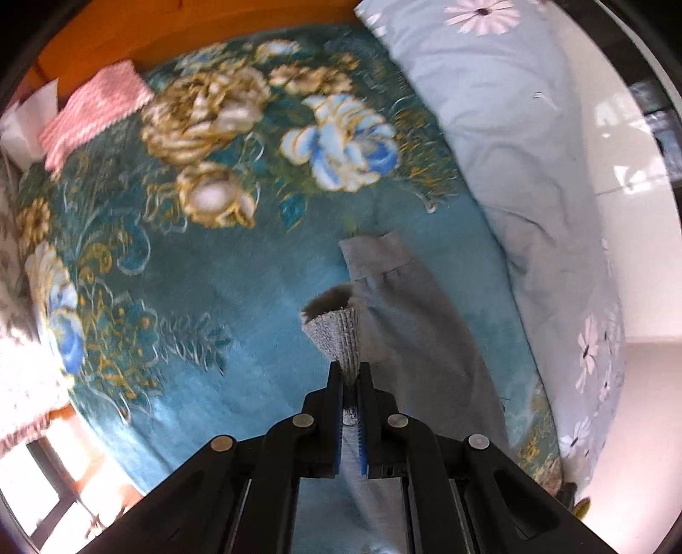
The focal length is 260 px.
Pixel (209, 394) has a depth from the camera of 267 mm.
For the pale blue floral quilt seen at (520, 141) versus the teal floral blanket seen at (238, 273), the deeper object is the pale blue floral quilt.
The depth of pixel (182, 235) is 272 mm.
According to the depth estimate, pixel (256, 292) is 301 mm from the camera.
